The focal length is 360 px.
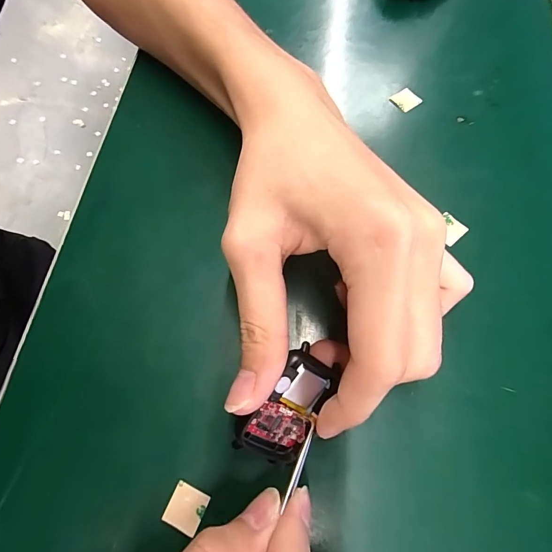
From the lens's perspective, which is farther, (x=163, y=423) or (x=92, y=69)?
(x=92, y=69)

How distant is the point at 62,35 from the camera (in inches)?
51.13

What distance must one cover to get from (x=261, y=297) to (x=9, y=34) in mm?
1794

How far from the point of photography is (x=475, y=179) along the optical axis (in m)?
0.208

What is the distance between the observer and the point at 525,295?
183 mm

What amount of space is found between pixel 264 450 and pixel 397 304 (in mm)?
86

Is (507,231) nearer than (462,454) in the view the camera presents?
No

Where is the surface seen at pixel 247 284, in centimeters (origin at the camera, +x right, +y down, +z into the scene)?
(-1.1, 0.3, 14.3)

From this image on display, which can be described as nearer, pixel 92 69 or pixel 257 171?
pixel 257 171

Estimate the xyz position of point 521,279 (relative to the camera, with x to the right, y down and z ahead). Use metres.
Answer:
(0.125, 0.001, 0.185)

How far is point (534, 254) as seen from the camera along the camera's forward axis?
0.621ft

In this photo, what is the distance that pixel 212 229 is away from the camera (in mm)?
201

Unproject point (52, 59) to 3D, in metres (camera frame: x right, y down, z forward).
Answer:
(-0.834, -0.810, 1.277)

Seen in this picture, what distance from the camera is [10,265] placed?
1.212 feet

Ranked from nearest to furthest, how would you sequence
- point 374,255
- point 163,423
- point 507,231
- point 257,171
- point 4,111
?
1. point 374,255
2. point 257,171
3. point 163,423
4. point 507,231
5. point 4,111

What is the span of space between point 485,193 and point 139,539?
238 mm

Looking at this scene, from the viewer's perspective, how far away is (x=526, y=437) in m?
0.165

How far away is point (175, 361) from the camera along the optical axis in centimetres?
18.0

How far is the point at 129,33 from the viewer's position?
23.3cm

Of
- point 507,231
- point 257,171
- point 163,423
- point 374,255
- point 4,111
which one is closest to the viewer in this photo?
point 374,255

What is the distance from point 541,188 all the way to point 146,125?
0.799 feet

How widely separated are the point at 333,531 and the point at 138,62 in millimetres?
293

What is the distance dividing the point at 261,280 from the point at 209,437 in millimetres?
80
